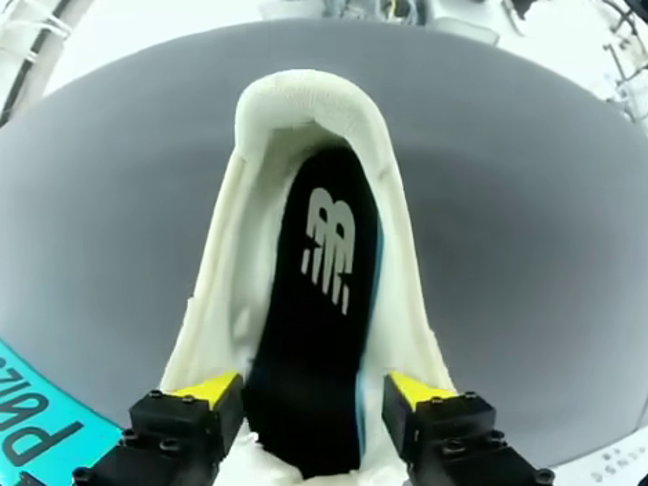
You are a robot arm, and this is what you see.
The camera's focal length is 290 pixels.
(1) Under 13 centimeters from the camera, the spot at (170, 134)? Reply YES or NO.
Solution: NO
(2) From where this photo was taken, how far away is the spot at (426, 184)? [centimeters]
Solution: 18 centimeters
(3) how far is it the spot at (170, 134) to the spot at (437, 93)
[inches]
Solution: 8 inches
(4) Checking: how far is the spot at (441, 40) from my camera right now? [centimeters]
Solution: 19 centimeters
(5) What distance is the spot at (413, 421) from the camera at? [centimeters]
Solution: 7 centimeters
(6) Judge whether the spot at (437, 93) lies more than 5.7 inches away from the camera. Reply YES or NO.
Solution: YES
